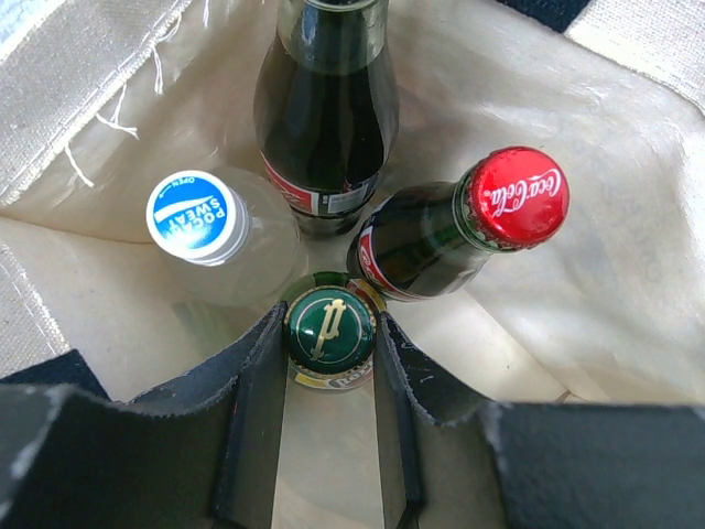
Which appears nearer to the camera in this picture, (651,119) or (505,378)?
(651,119)

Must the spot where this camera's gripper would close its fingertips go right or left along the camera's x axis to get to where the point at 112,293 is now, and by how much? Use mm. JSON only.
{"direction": "left", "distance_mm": 76}

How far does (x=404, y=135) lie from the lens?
24.1cm

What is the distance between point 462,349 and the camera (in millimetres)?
353

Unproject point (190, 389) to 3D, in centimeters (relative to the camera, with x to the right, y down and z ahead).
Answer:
(-2.8, 2.1, 7.3)

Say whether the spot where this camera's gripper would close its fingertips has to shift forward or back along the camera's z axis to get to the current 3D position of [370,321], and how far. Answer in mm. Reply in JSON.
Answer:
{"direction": "back", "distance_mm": 20}

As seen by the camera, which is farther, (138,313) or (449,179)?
(449,179)

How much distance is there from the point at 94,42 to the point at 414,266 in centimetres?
13.0

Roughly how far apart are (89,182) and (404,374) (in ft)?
0.378

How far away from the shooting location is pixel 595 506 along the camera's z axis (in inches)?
1.18

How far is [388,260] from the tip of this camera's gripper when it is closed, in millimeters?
56

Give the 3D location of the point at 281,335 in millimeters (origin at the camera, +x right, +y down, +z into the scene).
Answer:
(-20, 19, 123)

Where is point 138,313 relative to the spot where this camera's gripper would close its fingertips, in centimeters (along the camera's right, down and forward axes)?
(-7.1, -0.1, 0.6)

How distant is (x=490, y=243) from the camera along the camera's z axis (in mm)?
117

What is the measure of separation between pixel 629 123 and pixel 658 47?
3.0 centimetres

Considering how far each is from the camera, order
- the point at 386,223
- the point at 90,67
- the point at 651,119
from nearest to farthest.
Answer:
the point at 90,67
the point at 651,119
the point at 386,223

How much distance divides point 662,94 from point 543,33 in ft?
0.138

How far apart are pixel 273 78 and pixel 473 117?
97 mm

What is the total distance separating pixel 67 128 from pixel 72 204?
0.029 m

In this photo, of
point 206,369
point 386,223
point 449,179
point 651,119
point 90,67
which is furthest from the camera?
point 449,179

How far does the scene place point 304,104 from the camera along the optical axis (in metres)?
0.136

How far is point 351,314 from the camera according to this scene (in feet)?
0.416

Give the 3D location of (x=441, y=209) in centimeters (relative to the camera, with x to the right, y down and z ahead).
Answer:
(3.1, -2.0, 14.7)

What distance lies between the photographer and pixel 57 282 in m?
0.126

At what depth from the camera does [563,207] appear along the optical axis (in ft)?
0.370

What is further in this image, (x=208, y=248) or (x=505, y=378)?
(x=505, y=378)

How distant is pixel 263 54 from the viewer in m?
0.163
